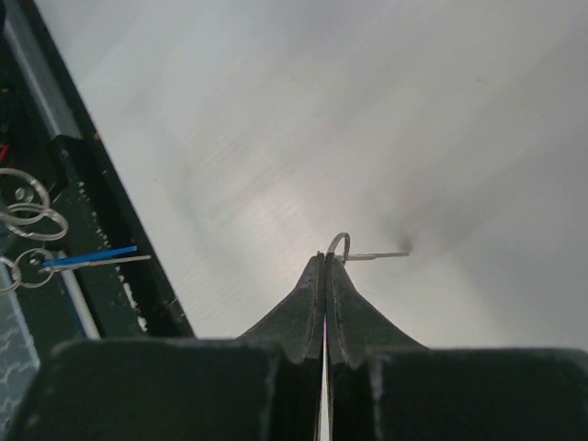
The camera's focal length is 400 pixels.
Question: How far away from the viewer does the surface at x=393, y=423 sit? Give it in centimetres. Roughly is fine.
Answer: Somewhere near 3 centimetres.

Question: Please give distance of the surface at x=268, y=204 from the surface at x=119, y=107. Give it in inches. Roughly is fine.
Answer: My estimate is 6 inches.

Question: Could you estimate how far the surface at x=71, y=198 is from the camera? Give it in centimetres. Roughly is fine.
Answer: Depth: 34 centimetres.

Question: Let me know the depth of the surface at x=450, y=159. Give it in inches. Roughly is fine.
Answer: It's about 8 inches away.

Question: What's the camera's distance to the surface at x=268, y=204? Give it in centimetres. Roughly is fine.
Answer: That's 25 centimetres.

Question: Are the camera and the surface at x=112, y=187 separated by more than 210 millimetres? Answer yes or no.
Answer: Yes

